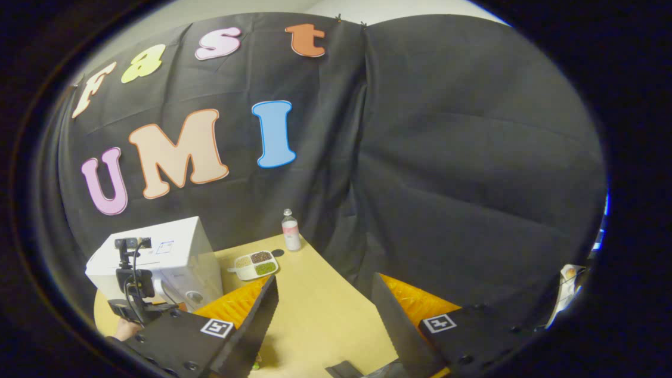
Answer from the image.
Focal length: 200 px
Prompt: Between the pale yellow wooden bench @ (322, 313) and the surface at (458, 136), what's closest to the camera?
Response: the pale yellow wooden bench @ (322, 313)

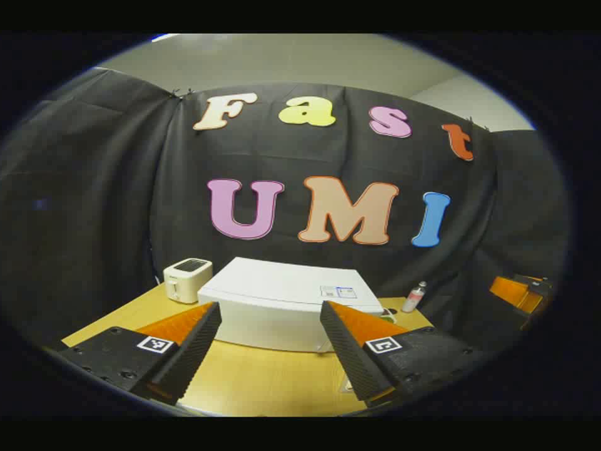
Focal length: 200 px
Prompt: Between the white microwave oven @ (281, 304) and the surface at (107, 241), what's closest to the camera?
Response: the white microwave oven @ (281, 304)

